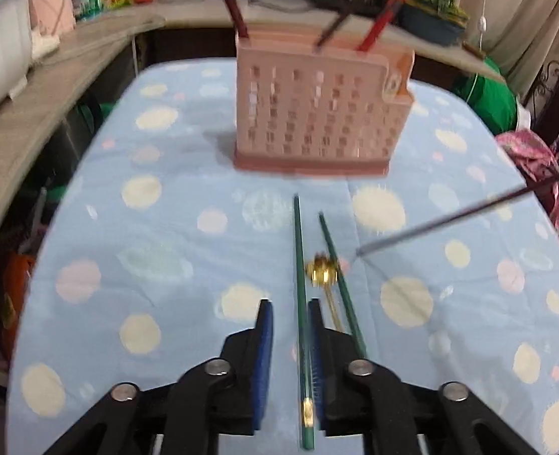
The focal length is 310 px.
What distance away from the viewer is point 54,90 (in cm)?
31.8

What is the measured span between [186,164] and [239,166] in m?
0.06

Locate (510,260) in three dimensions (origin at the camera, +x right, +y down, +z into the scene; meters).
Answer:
(0.278, 0.040, 0.296)

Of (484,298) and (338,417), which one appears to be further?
(484,298)

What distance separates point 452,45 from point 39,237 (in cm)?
130.9

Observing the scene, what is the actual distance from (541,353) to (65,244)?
517 mm

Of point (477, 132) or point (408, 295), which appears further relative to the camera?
point (477, 132)

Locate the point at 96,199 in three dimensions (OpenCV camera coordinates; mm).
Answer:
(-200, -30, 294)

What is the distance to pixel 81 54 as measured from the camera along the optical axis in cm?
39.6

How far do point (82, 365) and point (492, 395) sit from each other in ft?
1.17

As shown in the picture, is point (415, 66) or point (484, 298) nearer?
point (484, 298)

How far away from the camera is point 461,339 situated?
238mm

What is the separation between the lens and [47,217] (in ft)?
1.57

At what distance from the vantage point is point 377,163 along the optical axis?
1.129 feet

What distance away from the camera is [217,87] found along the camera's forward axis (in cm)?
45.4

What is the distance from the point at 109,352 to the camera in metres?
0.20

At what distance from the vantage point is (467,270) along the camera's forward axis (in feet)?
0.93

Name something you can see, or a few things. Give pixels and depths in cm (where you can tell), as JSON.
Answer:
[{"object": "dark red chopstick", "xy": [455, 220]}, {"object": "gold band", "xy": [308, 411]}, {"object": "pink perforated plastic utensil basket", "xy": [322, 110], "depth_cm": 28.0}, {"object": "gold flower-headed spoon", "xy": [323, 272], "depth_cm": 26.4}]
